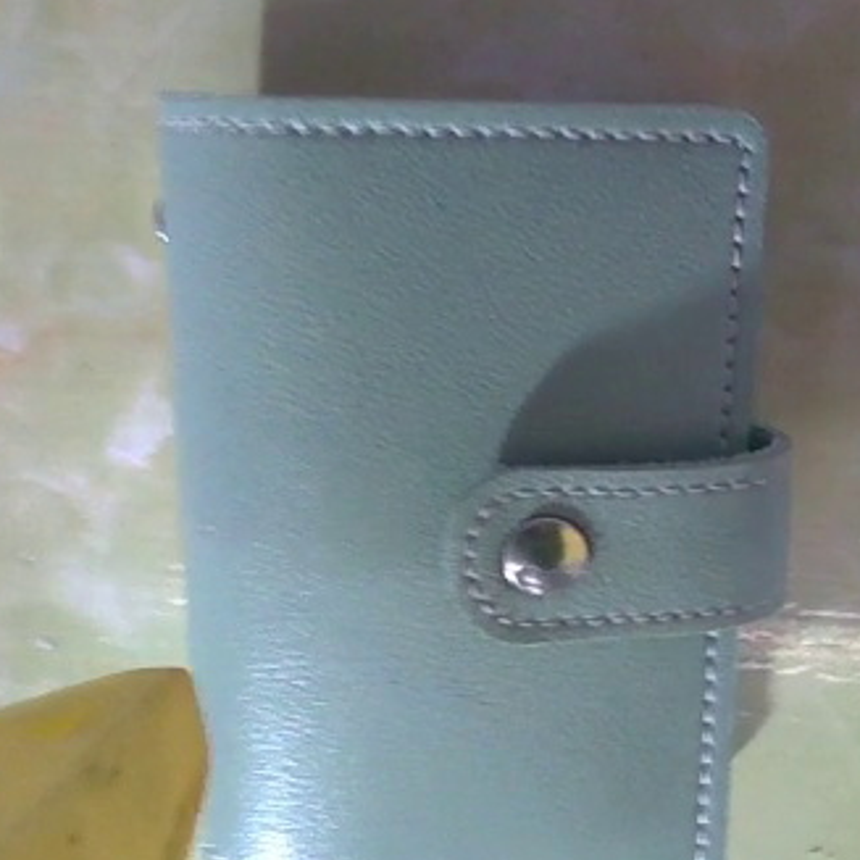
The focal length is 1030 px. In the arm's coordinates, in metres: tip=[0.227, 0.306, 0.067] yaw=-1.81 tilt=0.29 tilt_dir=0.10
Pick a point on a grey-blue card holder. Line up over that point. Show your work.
Grey-blue card holder: at (448, 469)
Where the gripper would land: (600, 580)
Gap right in the picture ~ -0.019 m
Gap up in the picture ~ 0.014 m
Picture right, in the arm's axes = (cos(yaw), sin(yaw)) = (cos(-1.81), sin(-1.81)) = (-0.237, -0.972)
Picture up, in the arm's axes = (-sin(yaw), cos(yaw)) = (0.972, -0.237)
Move = gap right * picture right + gap up * picture up = -0.019 * (-0.237, -0.972) + 0.014 * (0.972, -0.237) = (0.018, 0.015) m
New position = tip + move = (0.227, 0.306) + (0.018, 0.015) = (0.245, 0.321) m
Distance to move = sqrt(0.018**2 + 0.015**2) = 0.023 m
Lined up before moving (within 0.02 m)? 0.023 >= 0.02, so no
